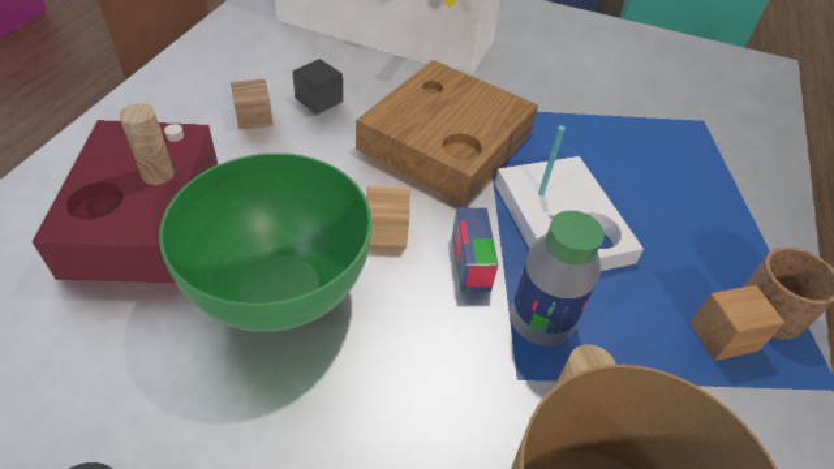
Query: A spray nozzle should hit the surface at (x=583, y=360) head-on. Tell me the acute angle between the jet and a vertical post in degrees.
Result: 0
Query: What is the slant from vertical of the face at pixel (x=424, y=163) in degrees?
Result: 0
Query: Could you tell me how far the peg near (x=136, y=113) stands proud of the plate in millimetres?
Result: 51
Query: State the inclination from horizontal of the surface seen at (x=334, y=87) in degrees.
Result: 90
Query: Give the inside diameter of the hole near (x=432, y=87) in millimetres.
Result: 18
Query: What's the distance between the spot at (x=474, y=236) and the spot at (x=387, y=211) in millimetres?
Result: 62
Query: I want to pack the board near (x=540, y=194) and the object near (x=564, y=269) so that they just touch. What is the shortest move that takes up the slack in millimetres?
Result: 10
